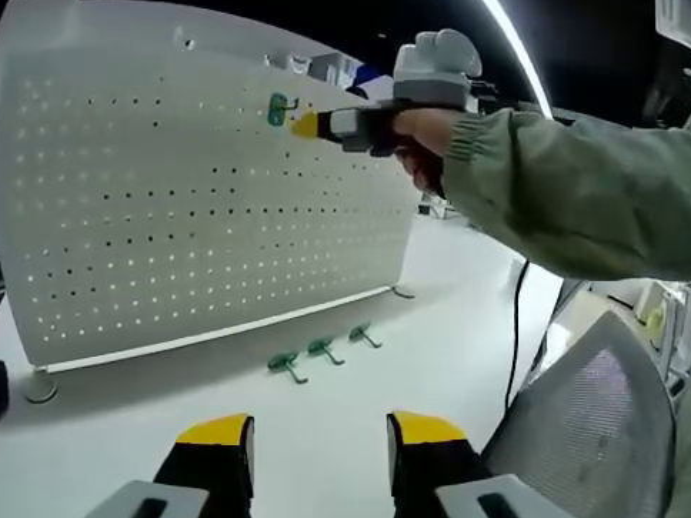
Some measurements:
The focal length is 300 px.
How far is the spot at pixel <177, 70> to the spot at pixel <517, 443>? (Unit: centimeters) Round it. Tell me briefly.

Straight-line distance, the spot at pixel <177, 70> to the spot at pixel <517, 443>: 57 centimetres.

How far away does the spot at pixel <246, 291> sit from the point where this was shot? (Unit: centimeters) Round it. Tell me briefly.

From the viewpoint of this photo, the spot at pixel <246, 291> is 41 centimetres away.

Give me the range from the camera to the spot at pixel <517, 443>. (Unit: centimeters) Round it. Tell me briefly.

The spot at pixel <517, 443> is at a depth of 26 centimetres.

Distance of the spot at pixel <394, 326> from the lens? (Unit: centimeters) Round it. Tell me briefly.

Seen from the camera, the spot at pixel <394, 326> lies at a depth of 52 centimetres.

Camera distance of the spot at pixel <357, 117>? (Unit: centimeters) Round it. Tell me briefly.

Measured from the camera, the spot at pixel <357, 117> is 24 centimetres away.

